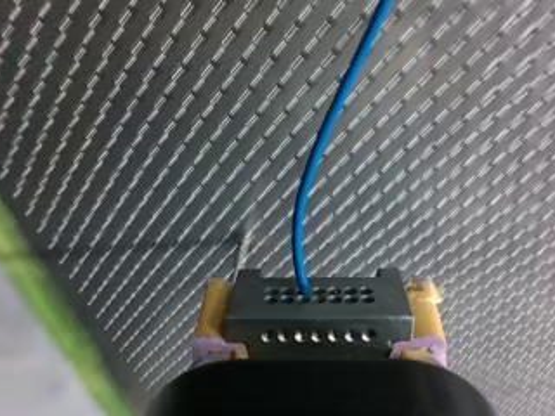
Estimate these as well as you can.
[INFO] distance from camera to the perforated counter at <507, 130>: 0.348 m
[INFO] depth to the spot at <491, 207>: 0.393 m
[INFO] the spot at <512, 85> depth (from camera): 0.327 m
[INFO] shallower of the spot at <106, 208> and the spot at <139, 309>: the spot at <106, 208>
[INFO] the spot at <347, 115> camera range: 0.356 m
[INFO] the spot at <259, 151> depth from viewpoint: 0.384 m
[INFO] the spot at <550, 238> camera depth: 0.406 m
